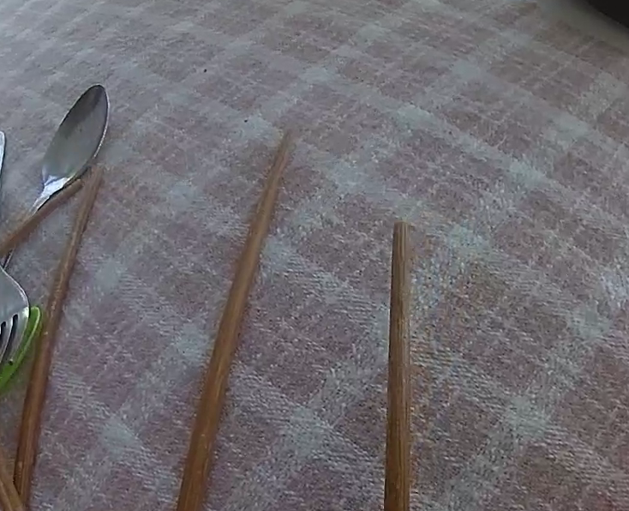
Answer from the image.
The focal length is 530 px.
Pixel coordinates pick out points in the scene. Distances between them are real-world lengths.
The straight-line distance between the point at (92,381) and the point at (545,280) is 6.1 inches.
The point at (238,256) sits 7.1 inches from the camera.
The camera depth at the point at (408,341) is 6.1 inches.
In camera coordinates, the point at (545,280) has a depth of 6.2 inches.
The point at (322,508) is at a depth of 5.2 inches.
